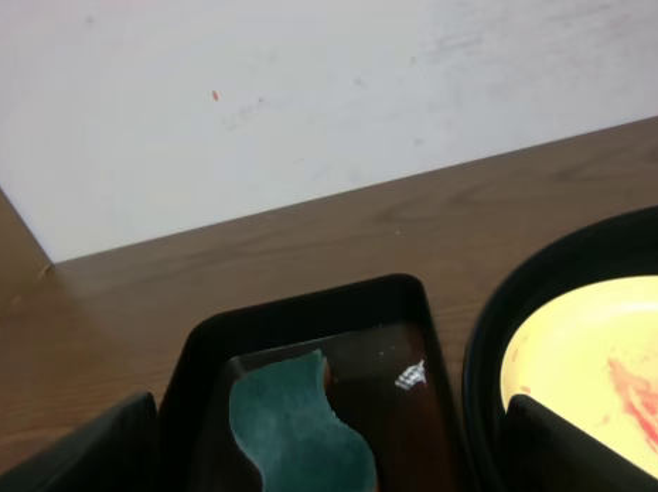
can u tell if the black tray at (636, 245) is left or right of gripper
right
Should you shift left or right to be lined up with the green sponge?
left
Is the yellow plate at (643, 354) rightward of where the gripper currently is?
yes
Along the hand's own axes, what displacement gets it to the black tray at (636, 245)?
right by 23.8 centimetres / down by 7.7 centimetres / forward by 25.2 centimetres
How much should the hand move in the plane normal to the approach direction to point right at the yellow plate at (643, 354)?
right by 18.9 centimetres / down by 10.2 centimetres
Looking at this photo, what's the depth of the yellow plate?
27.5 centimetres
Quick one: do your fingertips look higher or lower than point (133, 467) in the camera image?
higher
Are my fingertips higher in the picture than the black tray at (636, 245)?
no
